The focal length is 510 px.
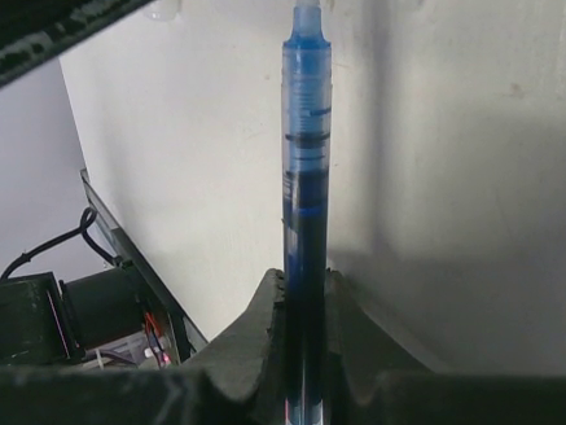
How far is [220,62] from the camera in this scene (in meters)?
0.184

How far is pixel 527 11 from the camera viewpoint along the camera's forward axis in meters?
0.075

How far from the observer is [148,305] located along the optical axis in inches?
17.19

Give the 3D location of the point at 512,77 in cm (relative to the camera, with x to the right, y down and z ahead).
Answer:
(3.7, -2.2, 8.0)

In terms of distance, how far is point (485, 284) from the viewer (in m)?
0.097

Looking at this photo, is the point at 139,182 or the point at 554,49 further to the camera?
the point at 139,182

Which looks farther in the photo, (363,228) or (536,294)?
(363,228)

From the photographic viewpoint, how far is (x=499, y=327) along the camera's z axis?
96 mm

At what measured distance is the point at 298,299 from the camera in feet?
0.386

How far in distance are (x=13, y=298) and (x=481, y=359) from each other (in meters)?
0.384

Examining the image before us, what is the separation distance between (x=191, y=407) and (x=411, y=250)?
0.293 feet

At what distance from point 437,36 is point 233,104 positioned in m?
0.102

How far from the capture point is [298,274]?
0.114 meters

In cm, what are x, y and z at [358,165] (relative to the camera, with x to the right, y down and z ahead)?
(1.9, -1.2, 12.5)

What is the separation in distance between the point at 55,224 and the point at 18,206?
0.052 meters

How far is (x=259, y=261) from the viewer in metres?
0.202

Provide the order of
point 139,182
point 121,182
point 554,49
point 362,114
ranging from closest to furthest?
point 554,49
point 362,114
point 139,182
point 121,182

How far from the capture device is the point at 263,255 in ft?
0.645

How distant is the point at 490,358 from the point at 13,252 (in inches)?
28.48

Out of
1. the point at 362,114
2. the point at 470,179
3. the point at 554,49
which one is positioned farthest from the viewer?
the point at 362,114

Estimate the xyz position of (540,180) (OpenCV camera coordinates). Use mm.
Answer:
(42, -5, 80)

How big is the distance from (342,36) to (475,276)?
0.062 metres
